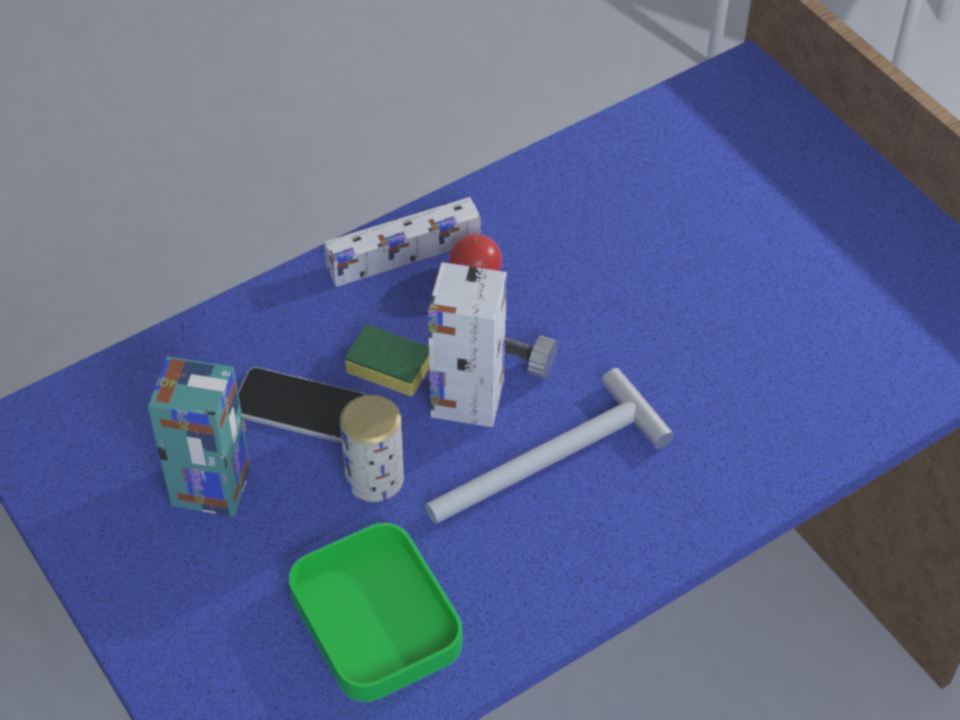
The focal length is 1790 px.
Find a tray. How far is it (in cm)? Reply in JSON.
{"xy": [375, 611], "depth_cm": 193.8}
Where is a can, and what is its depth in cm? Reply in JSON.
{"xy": [372, 448], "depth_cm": 194.2}
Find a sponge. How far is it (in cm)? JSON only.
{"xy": [388, 359], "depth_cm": 211.7}
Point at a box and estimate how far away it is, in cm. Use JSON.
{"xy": [400, 241], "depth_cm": 221.0}
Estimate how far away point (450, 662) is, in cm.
190.0
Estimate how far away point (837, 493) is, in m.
2.05
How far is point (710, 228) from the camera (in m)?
2.29
